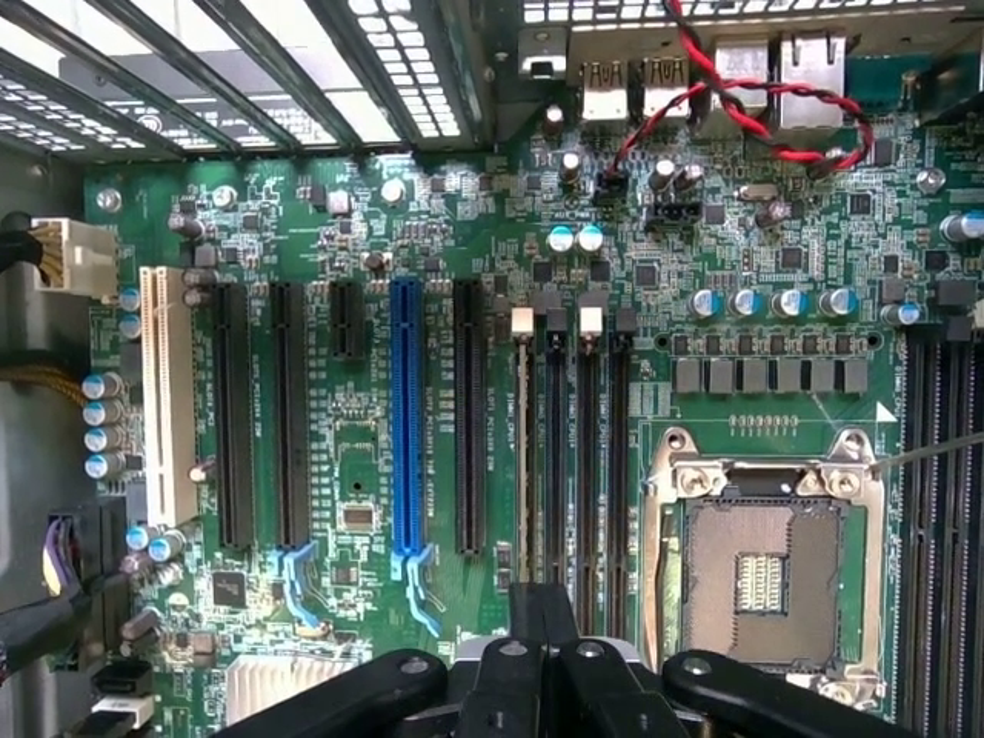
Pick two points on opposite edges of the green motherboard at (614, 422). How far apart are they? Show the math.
Physical size: about 26.1 cm
Opposite edges: (127, 438), (905, 414)
Size in pixels = sqrt((905 - 127)^2 + (438 - 414)^2) = 778 px
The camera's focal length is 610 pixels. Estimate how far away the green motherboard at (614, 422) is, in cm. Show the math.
Depth = focal length * physical size / size in pixels = 610 * 26.1 / 778 = 20.5 cm
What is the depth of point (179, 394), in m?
0.200
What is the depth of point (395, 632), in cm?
20.8
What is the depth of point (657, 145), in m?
0.193
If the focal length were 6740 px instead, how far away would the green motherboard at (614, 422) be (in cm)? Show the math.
Depth = focal length * physical size / size in pixels = 6740 * 26.1 / 778 = 226.1 cm
